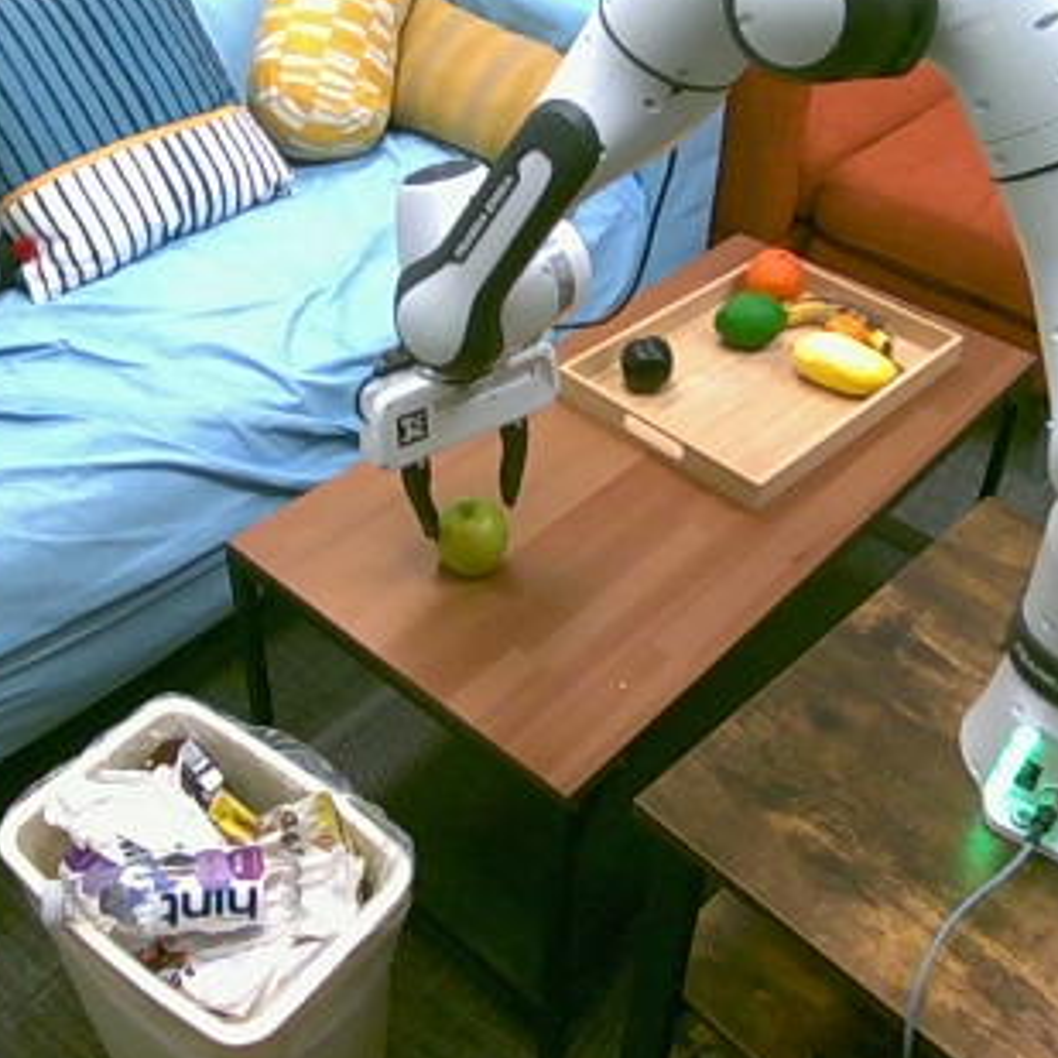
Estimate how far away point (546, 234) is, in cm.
96.8
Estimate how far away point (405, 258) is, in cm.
114.6
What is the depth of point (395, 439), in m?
1.19
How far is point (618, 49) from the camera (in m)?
0.91
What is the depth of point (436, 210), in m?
1.11
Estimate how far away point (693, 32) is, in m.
0.88
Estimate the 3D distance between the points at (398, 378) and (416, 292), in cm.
16.5
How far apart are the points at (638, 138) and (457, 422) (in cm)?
37.8
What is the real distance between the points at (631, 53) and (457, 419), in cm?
42.3
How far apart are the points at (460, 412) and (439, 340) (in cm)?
19.9
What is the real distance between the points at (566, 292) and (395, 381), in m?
0.19
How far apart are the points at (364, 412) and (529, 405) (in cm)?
17.0
